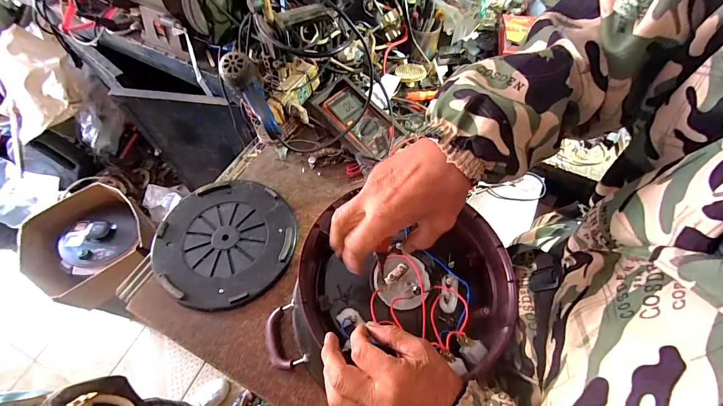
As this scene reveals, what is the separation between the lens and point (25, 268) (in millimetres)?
1015

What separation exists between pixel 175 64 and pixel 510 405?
1047mm

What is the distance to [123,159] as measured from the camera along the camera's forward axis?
1.512 metres

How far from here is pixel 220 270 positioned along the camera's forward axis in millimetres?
578

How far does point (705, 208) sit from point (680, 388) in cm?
10.2

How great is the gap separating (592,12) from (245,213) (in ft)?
1.954

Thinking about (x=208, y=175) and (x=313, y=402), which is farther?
(x=208, y=175)

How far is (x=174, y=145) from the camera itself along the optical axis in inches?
41.98

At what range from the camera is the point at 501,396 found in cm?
29.1

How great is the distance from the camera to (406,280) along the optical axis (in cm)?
43.8

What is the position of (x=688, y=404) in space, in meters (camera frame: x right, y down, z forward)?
(0.168, 0.104, 0.165)

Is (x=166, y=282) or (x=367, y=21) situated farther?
(x=166, y=282)

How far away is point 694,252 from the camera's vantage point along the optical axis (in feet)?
0.609

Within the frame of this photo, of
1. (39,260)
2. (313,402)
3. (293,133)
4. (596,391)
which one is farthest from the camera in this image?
(39,260)

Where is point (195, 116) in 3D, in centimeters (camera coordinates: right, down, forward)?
(-48.5, -25.4, 93.4)

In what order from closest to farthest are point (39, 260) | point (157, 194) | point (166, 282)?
point (166, 282) → point (39, 260) → point (157, 194)

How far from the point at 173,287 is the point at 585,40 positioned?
64.9cm

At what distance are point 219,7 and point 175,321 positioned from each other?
2.218 feet

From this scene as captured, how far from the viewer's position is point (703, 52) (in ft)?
0.802

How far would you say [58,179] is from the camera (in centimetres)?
147.3

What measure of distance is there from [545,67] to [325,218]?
0.965 feet

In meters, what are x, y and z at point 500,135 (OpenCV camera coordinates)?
(0.105, -0.051, 0.243)

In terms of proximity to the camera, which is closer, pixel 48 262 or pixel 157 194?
pixel 48 262
